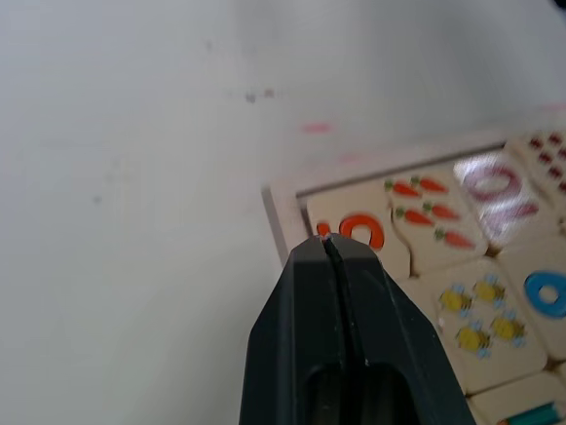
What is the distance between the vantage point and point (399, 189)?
0.142 metres

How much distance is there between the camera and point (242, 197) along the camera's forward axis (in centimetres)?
14.3

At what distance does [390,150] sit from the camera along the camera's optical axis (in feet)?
0.501

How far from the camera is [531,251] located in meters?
0.130

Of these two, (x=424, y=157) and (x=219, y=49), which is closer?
(x=424, y=157)

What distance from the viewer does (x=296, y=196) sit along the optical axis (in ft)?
0.469

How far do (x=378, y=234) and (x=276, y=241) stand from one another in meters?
0.036

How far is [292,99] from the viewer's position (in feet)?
0.544

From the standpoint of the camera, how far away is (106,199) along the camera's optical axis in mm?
142

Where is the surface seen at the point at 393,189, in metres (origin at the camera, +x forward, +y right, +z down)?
(0.142, 0.041, -0.009)

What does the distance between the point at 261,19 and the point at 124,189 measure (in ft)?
0.362

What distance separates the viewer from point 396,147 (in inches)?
6.04

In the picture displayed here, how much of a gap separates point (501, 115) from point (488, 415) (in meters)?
0.120

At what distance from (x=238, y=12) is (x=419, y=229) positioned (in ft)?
0.464

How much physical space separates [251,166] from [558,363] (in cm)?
12.0

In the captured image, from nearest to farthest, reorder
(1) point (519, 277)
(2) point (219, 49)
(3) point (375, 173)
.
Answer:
(1) point (519, 277) < (3) point (375, 173) < (2) point (219, 49)

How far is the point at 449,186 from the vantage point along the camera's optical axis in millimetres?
142

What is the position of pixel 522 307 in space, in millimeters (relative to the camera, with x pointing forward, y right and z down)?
(121, 77, 31)

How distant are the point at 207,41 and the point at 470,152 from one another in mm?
129

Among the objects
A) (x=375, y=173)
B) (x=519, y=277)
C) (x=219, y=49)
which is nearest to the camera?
(x=519, y=277)

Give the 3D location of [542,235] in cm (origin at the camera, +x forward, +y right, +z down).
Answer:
(13.3, 9.3, 0.8)

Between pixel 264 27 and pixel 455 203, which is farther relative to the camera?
pixel 264 27

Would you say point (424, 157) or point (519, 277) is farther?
point (424, 157)
